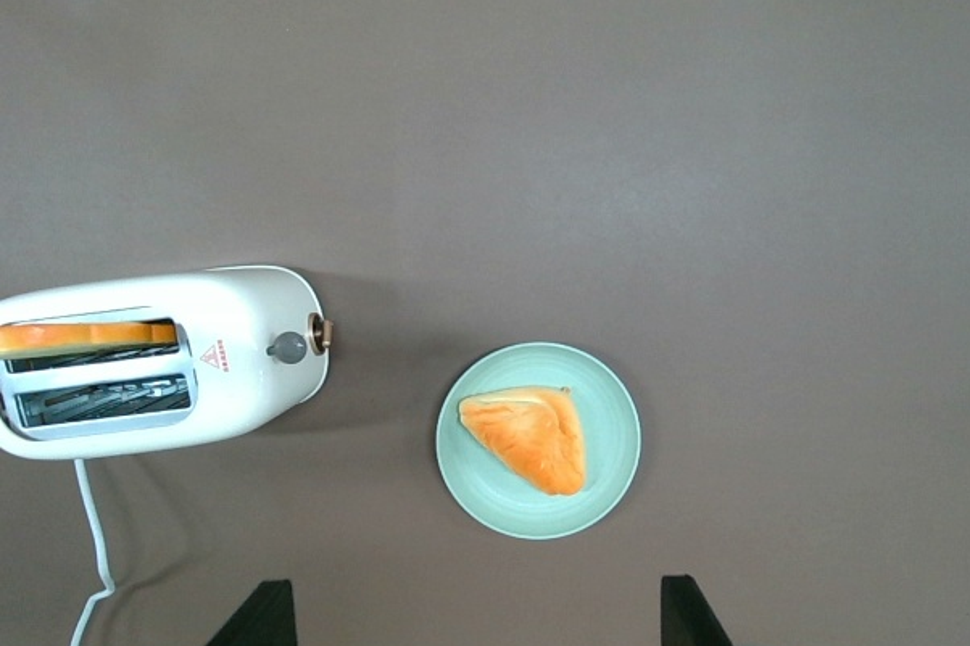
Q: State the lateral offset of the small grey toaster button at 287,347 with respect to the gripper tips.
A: 16.7cm to the left
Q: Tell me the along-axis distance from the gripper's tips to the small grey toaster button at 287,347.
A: 31.1cm
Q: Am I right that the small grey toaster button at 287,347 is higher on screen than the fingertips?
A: yes
